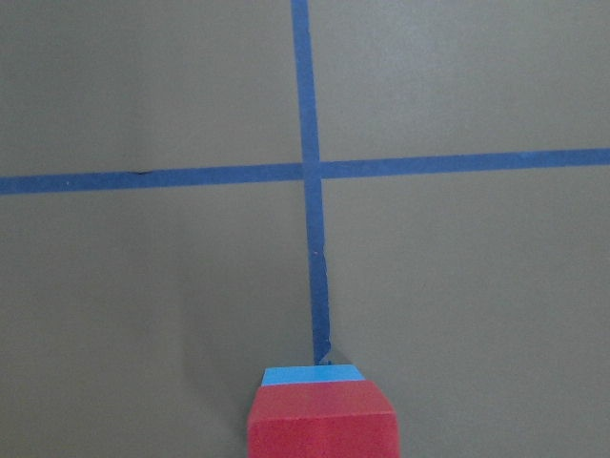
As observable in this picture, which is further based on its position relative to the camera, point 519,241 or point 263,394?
point 519,241

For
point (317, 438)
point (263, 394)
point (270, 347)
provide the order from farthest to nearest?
point (270, 347)
point (263, 394)
point (317, 438)

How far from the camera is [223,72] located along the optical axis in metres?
0.26

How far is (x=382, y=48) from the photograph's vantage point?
0.853ft

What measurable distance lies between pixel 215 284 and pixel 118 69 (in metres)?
0.14

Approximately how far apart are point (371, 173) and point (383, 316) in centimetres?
8.1

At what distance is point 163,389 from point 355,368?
0.10 meters

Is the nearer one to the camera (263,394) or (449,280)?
(263,394)

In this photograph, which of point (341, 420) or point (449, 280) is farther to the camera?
point (449, 280)

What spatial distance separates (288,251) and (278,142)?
6.2 cm

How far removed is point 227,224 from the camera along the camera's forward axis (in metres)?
0.25

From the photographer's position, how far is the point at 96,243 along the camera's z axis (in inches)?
9.58

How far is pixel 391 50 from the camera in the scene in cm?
26.0

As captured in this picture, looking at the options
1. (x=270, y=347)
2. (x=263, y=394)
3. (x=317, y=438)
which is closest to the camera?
(x=317, y=438)

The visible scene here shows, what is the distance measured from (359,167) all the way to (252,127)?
0.07 m

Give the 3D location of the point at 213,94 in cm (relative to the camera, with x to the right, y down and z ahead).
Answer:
(-5.2, -7.8, 25.4)

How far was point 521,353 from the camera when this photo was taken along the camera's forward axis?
0.24m

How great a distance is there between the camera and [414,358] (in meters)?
0.24

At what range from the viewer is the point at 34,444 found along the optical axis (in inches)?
9.12

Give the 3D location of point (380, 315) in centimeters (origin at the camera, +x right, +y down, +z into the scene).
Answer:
(4.2, 4.7, 24.5)

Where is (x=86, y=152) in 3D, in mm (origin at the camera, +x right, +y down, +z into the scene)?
(-123, -44, 248)

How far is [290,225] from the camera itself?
0.813ft

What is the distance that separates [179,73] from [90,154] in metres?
0.07
